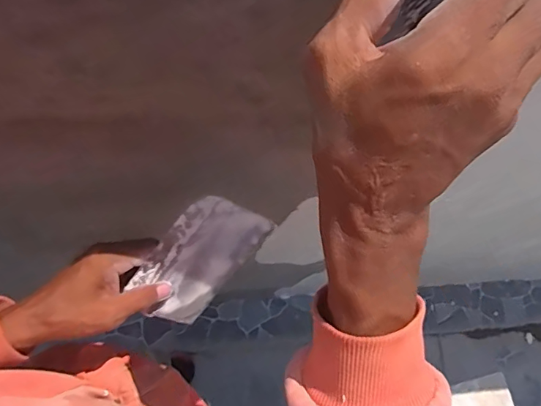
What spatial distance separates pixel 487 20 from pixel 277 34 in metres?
0.138

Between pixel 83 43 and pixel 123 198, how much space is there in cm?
27.1

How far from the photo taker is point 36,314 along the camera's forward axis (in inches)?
15.86

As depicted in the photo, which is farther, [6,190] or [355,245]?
[6,190]

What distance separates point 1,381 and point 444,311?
1235 mm

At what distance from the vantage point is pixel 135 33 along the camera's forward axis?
0.272 meters

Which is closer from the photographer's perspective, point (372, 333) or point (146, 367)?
point (372, 333)

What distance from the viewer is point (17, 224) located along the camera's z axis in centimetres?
58.2

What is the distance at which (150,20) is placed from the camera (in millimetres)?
263

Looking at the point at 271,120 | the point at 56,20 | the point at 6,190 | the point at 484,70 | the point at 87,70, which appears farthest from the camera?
the point at 6,190

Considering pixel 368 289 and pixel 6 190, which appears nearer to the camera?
pixel 368 289

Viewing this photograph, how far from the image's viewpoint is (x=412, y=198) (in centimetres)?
20.8

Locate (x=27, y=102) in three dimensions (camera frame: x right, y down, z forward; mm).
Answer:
(-164, -68, 331)

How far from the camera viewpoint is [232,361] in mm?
1337

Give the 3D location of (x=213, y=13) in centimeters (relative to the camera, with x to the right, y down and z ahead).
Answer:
(-3.1, -10.3, 26.3)

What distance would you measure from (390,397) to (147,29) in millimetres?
237

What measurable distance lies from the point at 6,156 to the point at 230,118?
0.194 meters

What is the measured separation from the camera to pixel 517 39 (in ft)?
0.580

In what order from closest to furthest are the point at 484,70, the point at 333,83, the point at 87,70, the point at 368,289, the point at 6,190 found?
the point at 484,70 < the point at 333,83 < the point at 368,289 < the point at 87,70 < the point at 6,190

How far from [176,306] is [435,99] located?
36.7cm

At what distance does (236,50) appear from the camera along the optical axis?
0.973 ft

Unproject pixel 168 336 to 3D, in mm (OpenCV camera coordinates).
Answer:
(-271, 356, 1288)

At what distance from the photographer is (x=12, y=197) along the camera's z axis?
1.643 ft
